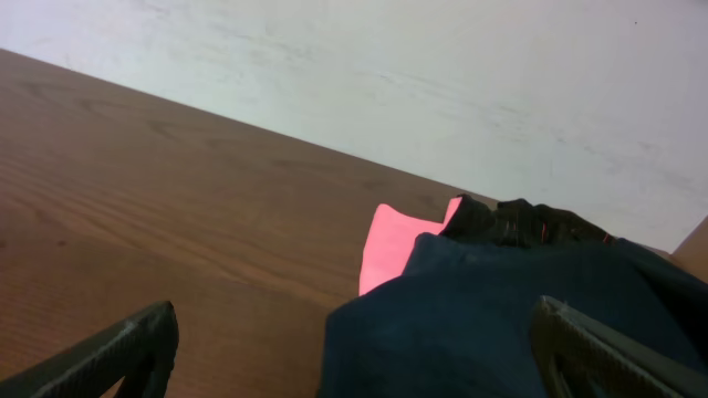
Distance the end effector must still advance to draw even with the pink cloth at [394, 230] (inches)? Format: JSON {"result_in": 12.4}
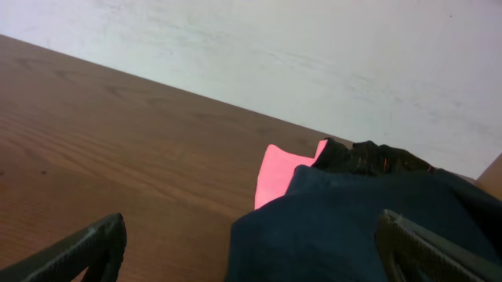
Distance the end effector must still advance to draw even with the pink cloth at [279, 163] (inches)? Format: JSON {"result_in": 12.4}
